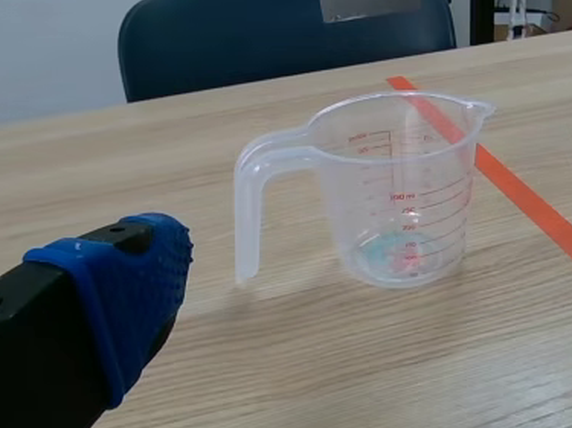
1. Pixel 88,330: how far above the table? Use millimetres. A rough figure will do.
151 millimetres
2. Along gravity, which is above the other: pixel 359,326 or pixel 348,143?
Pixel 348,143
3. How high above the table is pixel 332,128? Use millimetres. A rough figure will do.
78 millimetres
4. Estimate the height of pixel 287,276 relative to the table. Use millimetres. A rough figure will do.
0 millimetres
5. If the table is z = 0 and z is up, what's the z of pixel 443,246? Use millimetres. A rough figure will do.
26 millimetres
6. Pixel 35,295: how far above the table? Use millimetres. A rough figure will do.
162 millimetres
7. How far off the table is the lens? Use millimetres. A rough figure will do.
207 millimetres
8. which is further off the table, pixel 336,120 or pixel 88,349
Pixel 88,349
